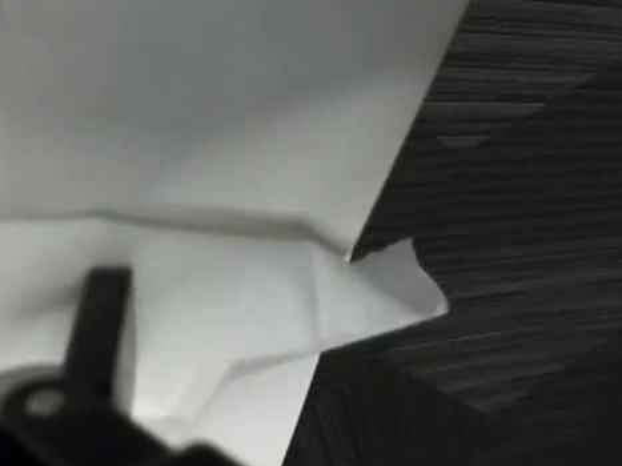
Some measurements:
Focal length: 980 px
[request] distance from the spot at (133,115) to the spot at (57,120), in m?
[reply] 0.013 meters
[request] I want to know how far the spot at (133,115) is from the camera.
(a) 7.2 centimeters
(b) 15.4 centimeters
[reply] b
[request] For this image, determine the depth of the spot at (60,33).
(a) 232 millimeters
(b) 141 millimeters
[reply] b
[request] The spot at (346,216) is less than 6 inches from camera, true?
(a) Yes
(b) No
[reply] b
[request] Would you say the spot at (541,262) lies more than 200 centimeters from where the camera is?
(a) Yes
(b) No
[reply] b
